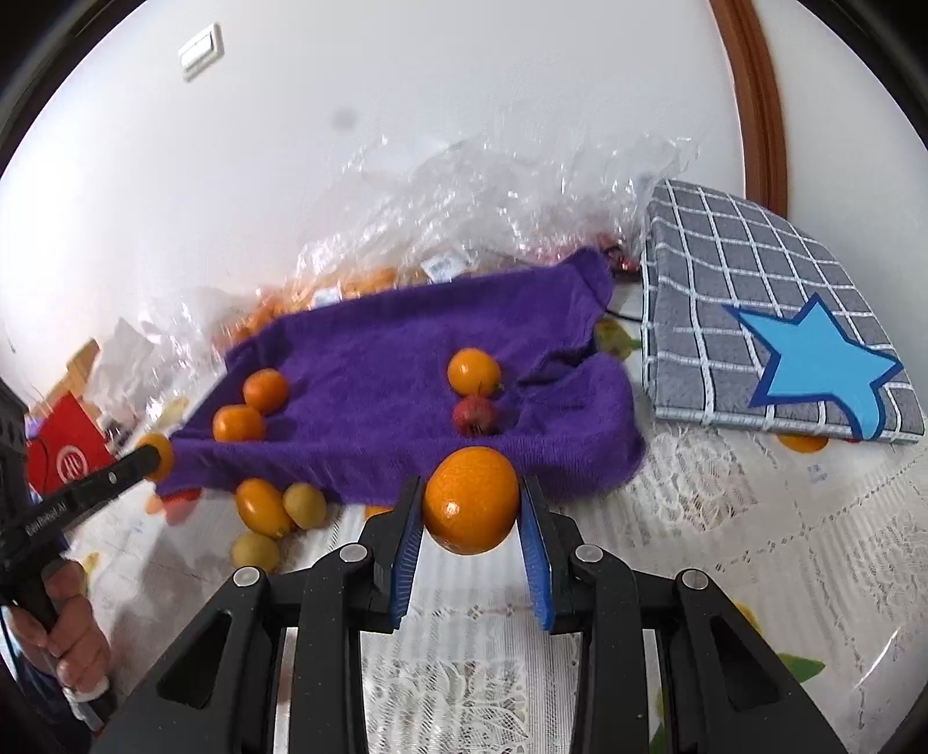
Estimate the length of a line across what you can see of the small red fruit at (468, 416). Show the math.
Real span ≈ 2.4 cm
Edges: (452, 416), (496, 416)
Span in the image = 496 − 452 = 44 px
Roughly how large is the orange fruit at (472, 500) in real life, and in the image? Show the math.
Real span ≈ 2.9 cm
Edges: (423, 500), (519, 500)
Span in the image = 519 − 423 = 96 px
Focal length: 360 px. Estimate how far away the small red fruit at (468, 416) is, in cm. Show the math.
Depth = focal length × real span / span in the image = 360 × 2.4 / 44 = 19.6 cm
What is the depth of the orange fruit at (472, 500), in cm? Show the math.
Depth = focal length × real span / span in the image = 360 × 2.9 / 96 = 10.9 cm
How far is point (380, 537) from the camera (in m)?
0.082
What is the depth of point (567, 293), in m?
0.281
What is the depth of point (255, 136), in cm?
35.9
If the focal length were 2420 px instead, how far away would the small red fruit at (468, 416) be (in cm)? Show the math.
Depth = focal length × real span / span in the image = 2420 × 2.4 / 44 = 132.0 cm
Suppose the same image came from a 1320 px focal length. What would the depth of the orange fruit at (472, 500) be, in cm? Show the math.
Depth = focal length × real span / span in the image = 1320 × 2.9 / 96 = 39.9 cm
